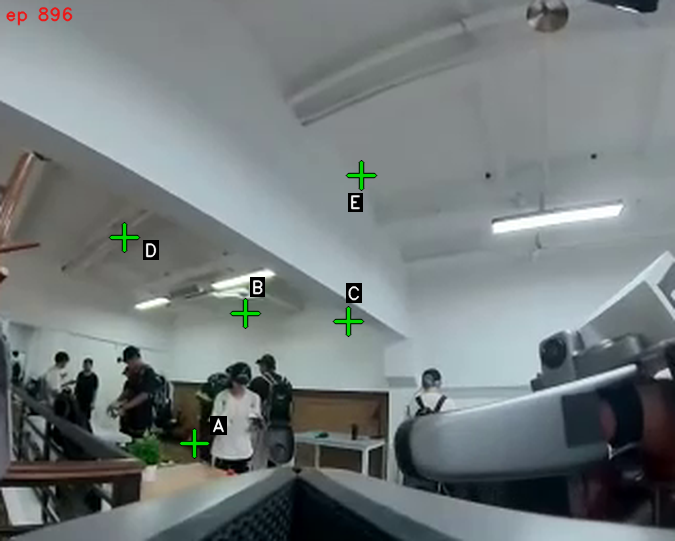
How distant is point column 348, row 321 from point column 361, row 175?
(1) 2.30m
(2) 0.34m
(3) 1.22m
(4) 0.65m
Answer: (1) 2.30m
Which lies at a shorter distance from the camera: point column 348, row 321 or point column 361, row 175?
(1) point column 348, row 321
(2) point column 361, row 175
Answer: (2) point column 361, row 175
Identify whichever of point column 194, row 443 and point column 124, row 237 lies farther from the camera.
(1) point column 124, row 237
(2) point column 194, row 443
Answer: (2) point column 194, row 443
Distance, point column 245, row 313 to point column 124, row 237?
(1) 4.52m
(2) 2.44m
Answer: (2) 2.44m
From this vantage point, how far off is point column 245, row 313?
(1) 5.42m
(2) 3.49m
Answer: (1) 5.42m
